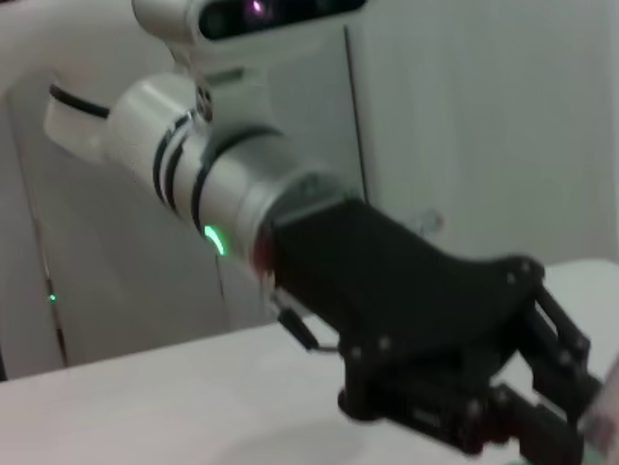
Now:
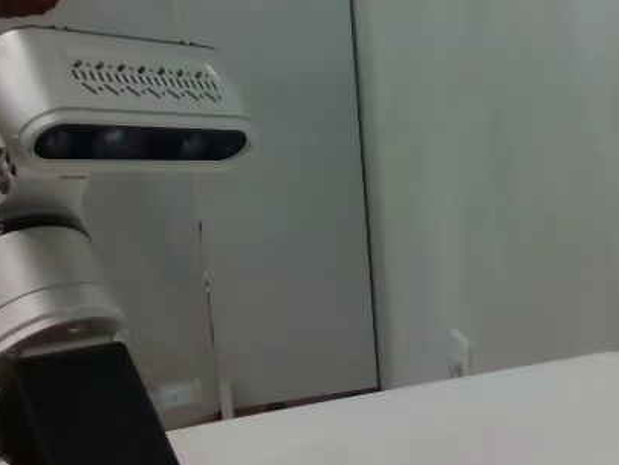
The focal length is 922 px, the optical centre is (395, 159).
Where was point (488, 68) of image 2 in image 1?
[471, 20]
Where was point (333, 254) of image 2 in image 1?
hidden
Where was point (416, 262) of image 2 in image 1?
[411, 209]
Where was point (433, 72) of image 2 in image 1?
[420, 28]
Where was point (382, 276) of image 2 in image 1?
hidden
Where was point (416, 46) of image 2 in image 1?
[403, 4]
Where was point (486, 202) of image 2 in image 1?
[474, 147]
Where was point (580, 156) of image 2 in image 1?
[557, 97]
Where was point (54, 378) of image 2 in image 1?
moved
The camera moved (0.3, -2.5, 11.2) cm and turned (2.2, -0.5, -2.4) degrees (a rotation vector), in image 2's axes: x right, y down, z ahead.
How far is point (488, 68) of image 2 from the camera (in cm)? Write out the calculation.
Same point in image 1: (471, 20)
Lens distortion: small
With the camera's turn undone = (471, 20) rotated by (-2.2, 0.5, 2.4) degrees = (484, 59)
Disparity in y = 59 - 68 = -9 px, too small to triangulate
Estimated depth ≈ 151.2 cm
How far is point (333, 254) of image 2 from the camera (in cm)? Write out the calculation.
Same point in image 1: hidden, so can't triangulate
Estimated depth ≈ 239.0 cm
